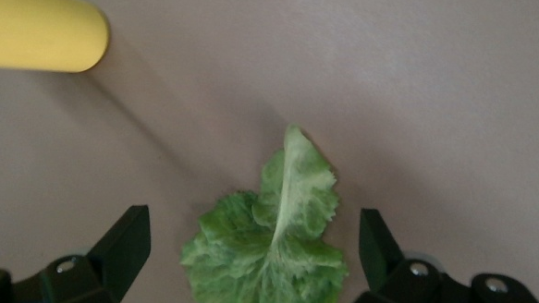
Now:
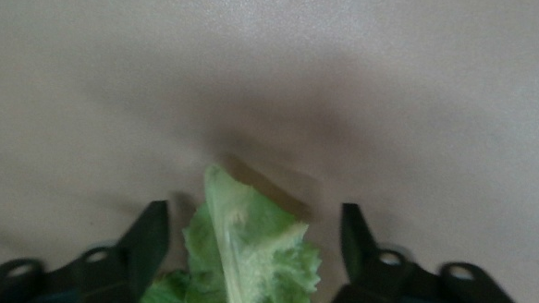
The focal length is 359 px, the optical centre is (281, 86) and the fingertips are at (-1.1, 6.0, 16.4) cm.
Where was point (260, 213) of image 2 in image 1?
[311, 158]
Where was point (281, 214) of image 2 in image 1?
[322, 163]
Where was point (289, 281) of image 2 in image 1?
[317, 209]
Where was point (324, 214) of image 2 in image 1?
[345, 180]
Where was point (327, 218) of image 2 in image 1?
[347, 183]
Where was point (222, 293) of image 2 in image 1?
[276, 206]
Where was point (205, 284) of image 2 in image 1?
[266, 200]
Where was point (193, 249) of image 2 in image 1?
[265, 177]
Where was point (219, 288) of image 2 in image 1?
[274, 204]
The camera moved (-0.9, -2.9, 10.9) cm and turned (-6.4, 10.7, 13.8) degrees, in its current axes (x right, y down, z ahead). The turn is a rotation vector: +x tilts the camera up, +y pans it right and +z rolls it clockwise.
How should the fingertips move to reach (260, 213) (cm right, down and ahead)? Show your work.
In image 1: (311, 158)
Lens distortion: small
Without the rotation = (311, 158) rotated by (6.4, -10.7, -13.8) degrees = (256, 116)
Disparity in y = 116 - 213 = -97 px
Pixels from centre = 116 - 86 = 30 px
Depth = (focal length · move down - pixels from centre · move ahead) / disparity = (359 · (-2.9) - 30 · 10.9) / (-97) = (-1041.1 - 327) / (-97) = -1368.1 / (-97) = 14.1 cm
Right of the camera = (x - centre x) · depth / focal length = (260 - 281) · 14.1 / 359 = -0.8 cm
Down from the camera = (y - centre y) · depth / focal length = (213 - 86) · 14.1 / 359 = 5.0 cm
Offset = (right, down, depth) - fingertips = (-0.8, 5.0, 14.1) - (-1.1, 6.0, 16.4) = (0.3, -1.0, -2.3) cm
Between the fingers? maybe
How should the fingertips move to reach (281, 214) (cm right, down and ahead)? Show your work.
In image 1: (322, 163)
Lens distortion: small
Without the rotation = (322, 163) rotated by (6.4, -10.7, -13.8) degrees = (267, 118)
Disparity in y = 118 - 214 = -96 px
Pixels from centre = 118 - 86 = 32 px
Depth = (focal length · move down - pixels from centre · move ahead) / disparity = (359 · (-2.9) - 32 · 10.9) / (-96) = (-1041.1 - 348.8) / (-96) = -1389.9 / (-96) = 14.5 cm
Right of the camera = (x - centre x) · depth / focal length = (281 - 281) · 14.5 / 359 = 0.0 cm
Down from the camera = (y - centre y) · depth / focal length = (214 - 86) · 14.5 / 359 = 5.2 cm
Offset = (right, down, depth) - fingertips = (0.0, 5.2, 14.5) - (-1.1, 6.0, 16.4) = (1.1, -0.8, -1.9) cm
Between the fingers? yes
